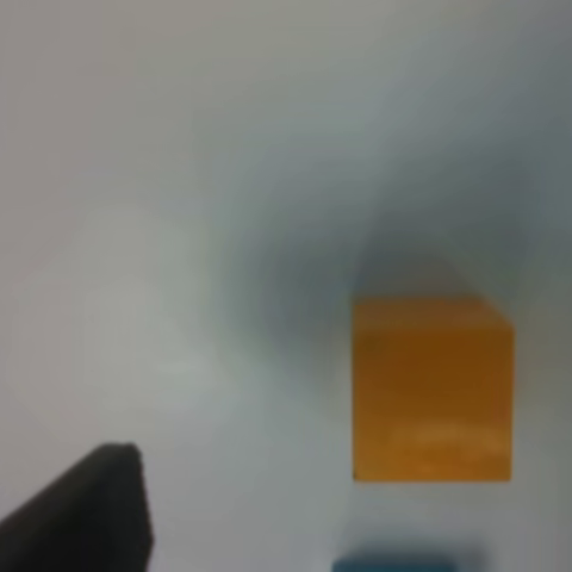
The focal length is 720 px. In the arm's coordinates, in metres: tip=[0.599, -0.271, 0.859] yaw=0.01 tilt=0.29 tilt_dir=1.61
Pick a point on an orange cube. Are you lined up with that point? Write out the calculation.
Orange cube: at (433, 389)
Going straight down, the gripper lands at: (370, 379)
Error right in the picture ≈ 0.016 m
Error up in the picture ≈ -0.002 m
Picture right, in the arm's axes = (cos(yaw), sin(yaw)) = (cos(0.01), sin(0.01)) = (1.000, 0.010)
Picture up, in the arm's axes = (-sin(yaw), cos(yaw)) = (-0.010, 1.000)
Move = error right × picture right + error up × picture up = 0.016 × (1.000, 0.010) + (-0.002) × (-0.010, 1.000) = (0.016, -0.002) m
Target = tip + move = (0.599, -0.271) + (0.016, -0.002) = (0.615, -0.273) m
Length of the move = √(0.016² + (-0.002)²) = 0.016 m
Lined up (within 0.02 m)? 0.016 < 0.02, so yes
